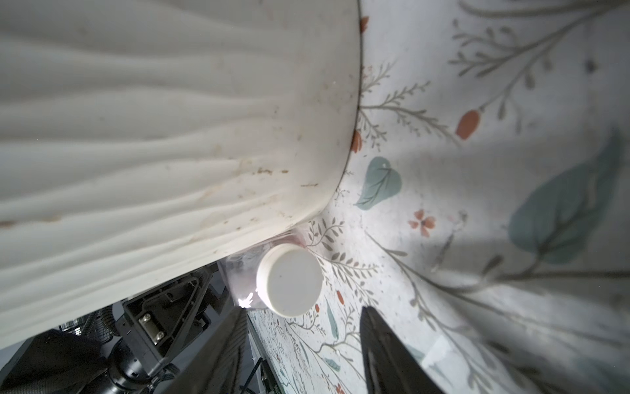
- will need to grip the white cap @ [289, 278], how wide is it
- 4.2 centimetres
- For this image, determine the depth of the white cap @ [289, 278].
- 13.2 centimetres
